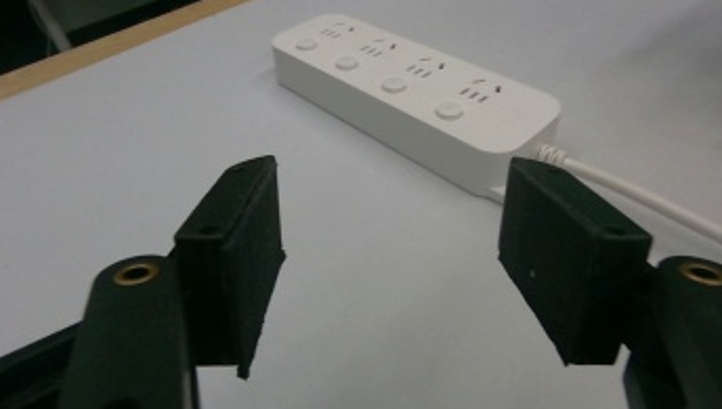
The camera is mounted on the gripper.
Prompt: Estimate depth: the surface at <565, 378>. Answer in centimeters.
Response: 17.6 cm

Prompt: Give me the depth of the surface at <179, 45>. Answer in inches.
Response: 16.1 in

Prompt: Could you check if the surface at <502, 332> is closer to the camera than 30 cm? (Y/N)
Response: Y

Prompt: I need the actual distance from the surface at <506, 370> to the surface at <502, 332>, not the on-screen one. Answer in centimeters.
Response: 1.7 cm

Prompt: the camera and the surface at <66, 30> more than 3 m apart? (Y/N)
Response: N

